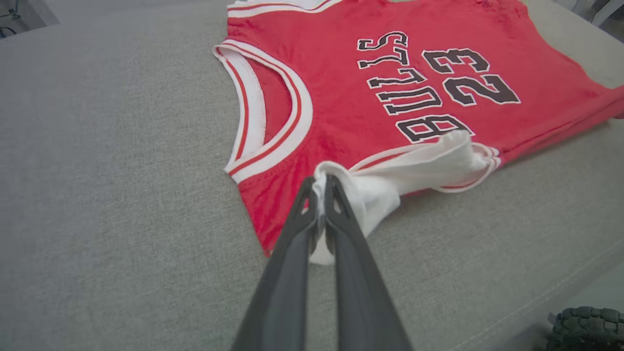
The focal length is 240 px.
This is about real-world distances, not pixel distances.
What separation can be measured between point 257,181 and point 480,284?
182 millimetres

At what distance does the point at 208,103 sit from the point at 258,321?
0.209 meters

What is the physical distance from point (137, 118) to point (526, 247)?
0.346 metres

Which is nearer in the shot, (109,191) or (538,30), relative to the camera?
(109,191)

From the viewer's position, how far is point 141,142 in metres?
0.194

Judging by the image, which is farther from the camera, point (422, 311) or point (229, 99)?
point (229, 99)

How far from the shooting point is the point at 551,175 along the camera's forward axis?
0.215 metres

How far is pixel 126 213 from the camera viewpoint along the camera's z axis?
0.166m

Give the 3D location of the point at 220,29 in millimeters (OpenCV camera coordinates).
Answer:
(-114, -168, 288)

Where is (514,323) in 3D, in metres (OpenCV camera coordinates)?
(0.146, 0.114, 0.164)

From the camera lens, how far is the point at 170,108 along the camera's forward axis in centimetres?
21.4

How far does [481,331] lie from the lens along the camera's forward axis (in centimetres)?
15.8

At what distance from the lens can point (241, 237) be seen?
16.6 centimetres

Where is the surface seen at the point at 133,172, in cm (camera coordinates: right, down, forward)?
(-13.9, 0.4, 18.1)

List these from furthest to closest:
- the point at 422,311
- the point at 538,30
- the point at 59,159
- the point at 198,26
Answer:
the point at 538,30, the point at 198,26, the point at 59,159, the point at 422,311

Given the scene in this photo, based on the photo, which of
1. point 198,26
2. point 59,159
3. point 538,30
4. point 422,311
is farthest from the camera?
point 538,30

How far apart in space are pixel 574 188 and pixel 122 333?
0.377 metres

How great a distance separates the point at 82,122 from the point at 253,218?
18.1 cm

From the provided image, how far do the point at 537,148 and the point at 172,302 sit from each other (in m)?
0.334

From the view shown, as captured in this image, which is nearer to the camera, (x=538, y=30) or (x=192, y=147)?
(x=192, y=147)

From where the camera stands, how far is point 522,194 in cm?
20.3

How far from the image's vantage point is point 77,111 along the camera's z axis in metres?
0.209

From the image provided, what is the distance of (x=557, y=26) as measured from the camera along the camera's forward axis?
0.377 meters
